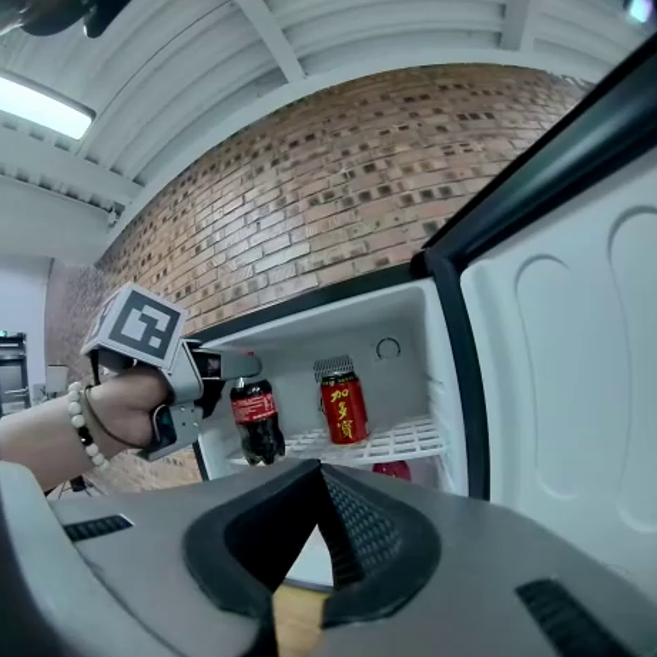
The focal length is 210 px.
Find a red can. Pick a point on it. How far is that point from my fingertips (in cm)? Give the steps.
Where the fingertips would meet: pixel (315, 456), depth ≈ 10.7 cm
Red can: pixel (345, 405), depth ≈ 31.4 cm
Ahead = object depth - fingertip depth = 31.4 - 10.7 = 20.7 cm
Right of the fingertips ≈ 3.2 cm
Down from the fingertips ≈ 2.1 cm
Distance = sqrt(ahead^2 + right^2 + down^2) = sqrt(20.7^2 + 3.2^2 + 2.1^2) = 21.1 cm
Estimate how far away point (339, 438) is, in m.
0.317
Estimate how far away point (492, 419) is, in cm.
12.5
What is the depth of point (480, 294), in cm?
12.4
